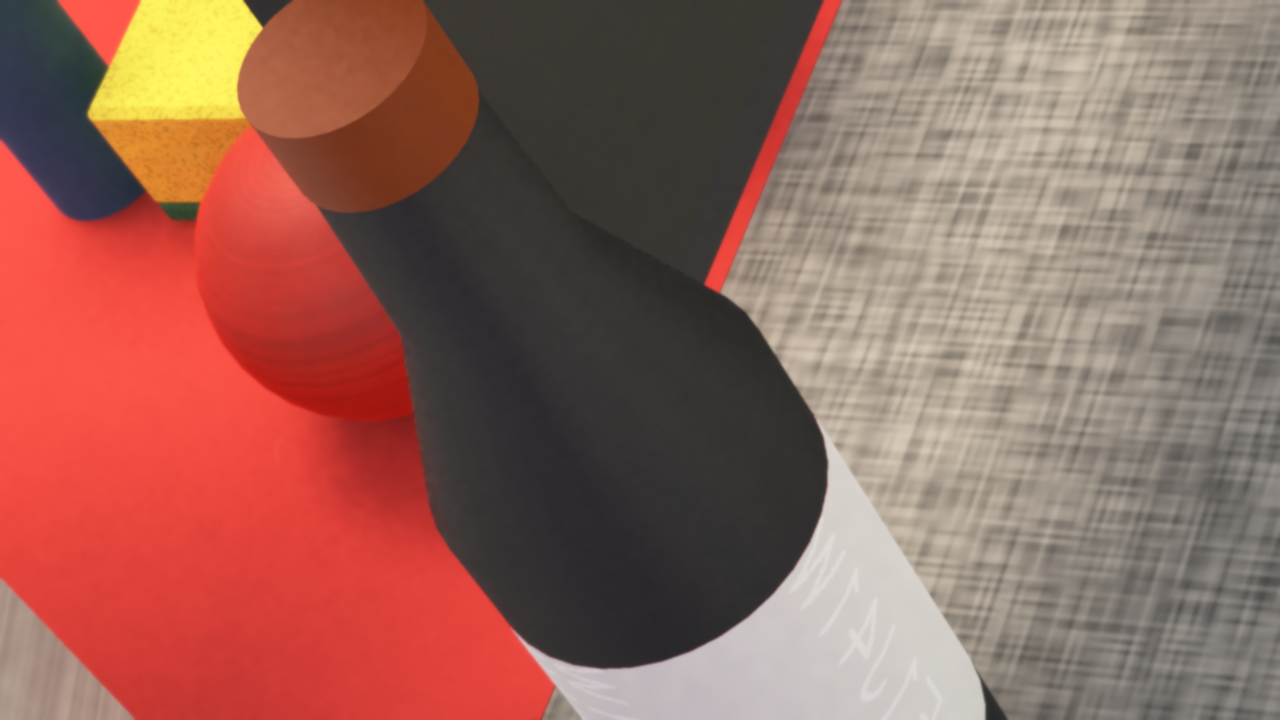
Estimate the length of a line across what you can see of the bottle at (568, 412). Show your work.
Real span ≈ 5.7 cm
Edges: (429, 503), (736, 304)
Span in pixels = sqrt((736 - 429)^2 + (503 - 304)^2) = 366 px
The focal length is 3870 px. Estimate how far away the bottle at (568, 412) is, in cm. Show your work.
Depth = focal length * real span / span in pixels = 3870 * 5.7 / 366 = 60.3 cm
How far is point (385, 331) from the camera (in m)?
0.78
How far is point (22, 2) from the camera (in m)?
0.86
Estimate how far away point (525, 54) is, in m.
0.64
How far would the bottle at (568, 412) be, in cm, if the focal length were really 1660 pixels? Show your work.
Depth = focal length * real span / span in pixels = 1660 * 5.7 / 366 = 25.9 cm
